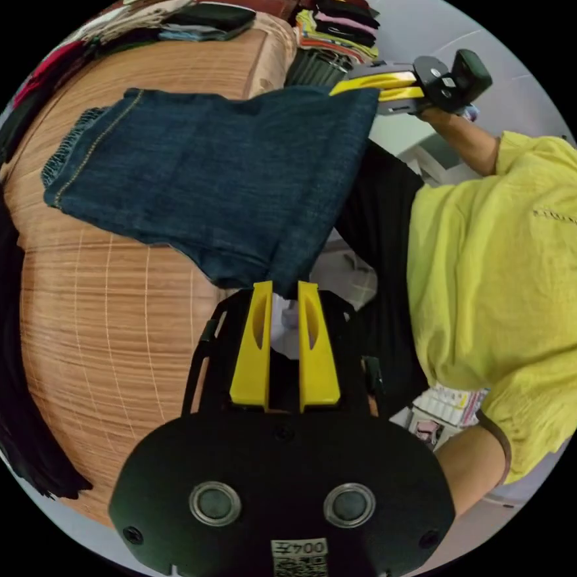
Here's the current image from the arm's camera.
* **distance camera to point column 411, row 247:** 348mm
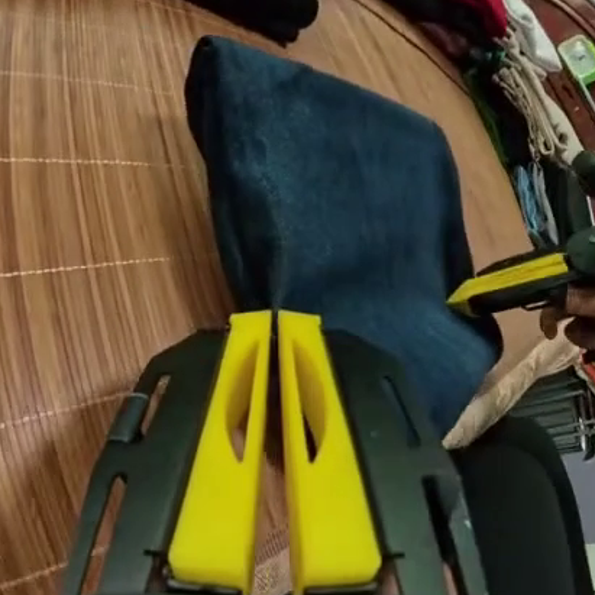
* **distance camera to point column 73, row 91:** 282mm
